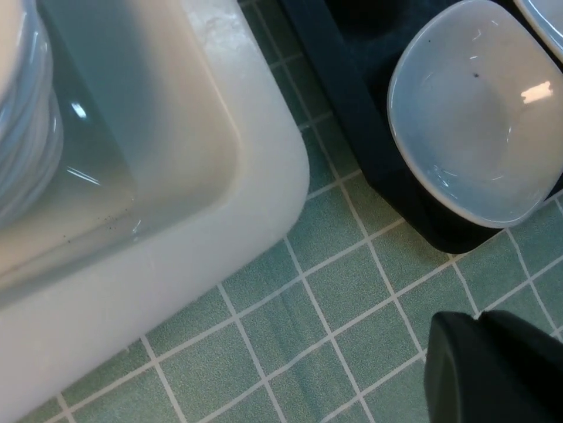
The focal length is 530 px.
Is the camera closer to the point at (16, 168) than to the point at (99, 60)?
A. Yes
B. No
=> A. Yes
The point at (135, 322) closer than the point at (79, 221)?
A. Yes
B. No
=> A. Yes
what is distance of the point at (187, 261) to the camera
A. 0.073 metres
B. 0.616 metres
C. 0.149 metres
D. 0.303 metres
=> C. 0.149 metres
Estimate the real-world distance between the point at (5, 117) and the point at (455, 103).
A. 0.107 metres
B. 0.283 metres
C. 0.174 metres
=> B. 0.283 metres
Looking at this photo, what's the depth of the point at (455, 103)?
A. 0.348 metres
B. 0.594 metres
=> A. 0.348 metres
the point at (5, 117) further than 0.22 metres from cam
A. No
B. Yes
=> A. No
